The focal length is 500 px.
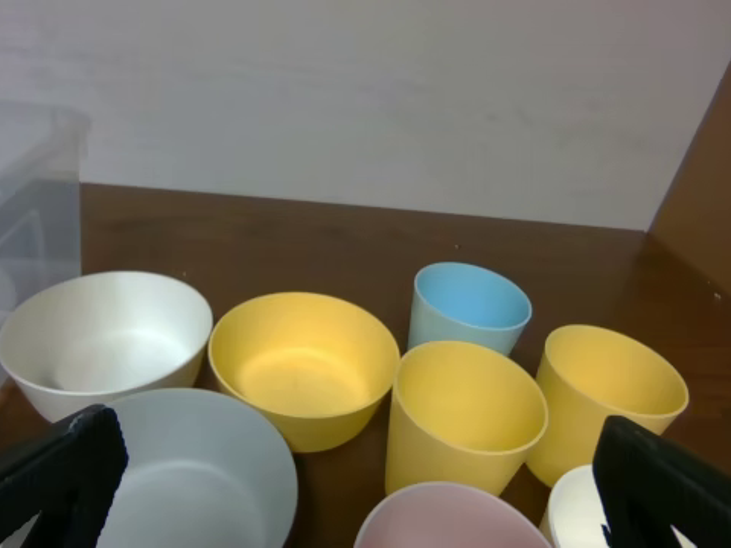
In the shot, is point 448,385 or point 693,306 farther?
point 693,306

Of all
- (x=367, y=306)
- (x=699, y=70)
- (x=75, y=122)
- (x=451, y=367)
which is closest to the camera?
(x=451, y=367)

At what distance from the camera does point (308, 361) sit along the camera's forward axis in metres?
0.362

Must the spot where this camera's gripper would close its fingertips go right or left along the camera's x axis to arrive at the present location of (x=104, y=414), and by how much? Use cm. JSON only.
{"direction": "left", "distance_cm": 4.6}

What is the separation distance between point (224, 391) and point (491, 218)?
47.0cm

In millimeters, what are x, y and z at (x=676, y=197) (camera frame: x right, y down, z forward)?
(403, -99, 646)

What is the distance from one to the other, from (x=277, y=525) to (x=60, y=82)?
50.6 centimetres

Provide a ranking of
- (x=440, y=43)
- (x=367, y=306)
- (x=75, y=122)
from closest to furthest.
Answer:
1. (x=75, y=122)
2. (x=367, y=306)
3. (x=440, y=43)

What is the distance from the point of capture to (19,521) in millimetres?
68

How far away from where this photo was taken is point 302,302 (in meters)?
0.352

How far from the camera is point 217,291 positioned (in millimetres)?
420

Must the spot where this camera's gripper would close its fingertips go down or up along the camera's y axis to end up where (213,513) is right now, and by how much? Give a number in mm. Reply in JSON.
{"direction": "down", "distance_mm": 88}

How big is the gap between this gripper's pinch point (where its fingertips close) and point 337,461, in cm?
21.3

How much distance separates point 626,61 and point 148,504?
2.057 ft

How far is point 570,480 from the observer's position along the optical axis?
204 mm

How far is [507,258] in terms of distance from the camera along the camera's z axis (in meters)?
0.562

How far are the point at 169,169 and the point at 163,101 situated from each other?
0.256ft

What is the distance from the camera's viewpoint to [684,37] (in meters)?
0.557

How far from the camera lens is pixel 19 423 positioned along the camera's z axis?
27.8 cm

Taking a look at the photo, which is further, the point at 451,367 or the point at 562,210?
the point at 562,210

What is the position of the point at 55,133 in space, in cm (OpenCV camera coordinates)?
(-20.4, -9.3, 31.6)

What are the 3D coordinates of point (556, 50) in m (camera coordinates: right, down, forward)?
(0.211, -0.247, 0.548)

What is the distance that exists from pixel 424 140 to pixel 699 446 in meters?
0.399

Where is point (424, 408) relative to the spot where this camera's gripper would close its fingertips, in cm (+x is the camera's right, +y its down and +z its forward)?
(3.6, 4.3, 18.9)

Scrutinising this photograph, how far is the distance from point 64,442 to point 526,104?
23.33 inches

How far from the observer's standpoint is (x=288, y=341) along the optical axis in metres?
0.361

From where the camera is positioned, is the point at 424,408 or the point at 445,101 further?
the point at 445,101
